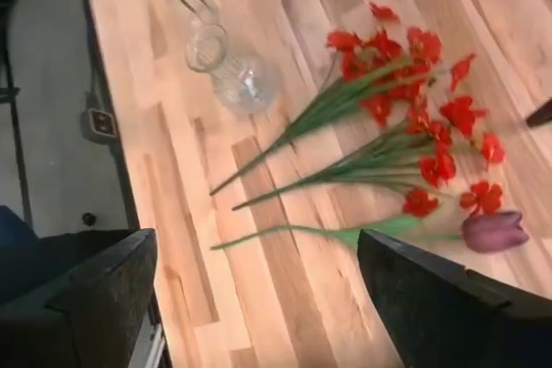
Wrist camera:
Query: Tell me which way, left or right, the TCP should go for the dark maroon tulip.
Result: Right.
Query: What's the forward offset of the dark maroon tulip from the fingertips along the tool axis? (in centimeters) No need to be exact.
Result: 17 cm.
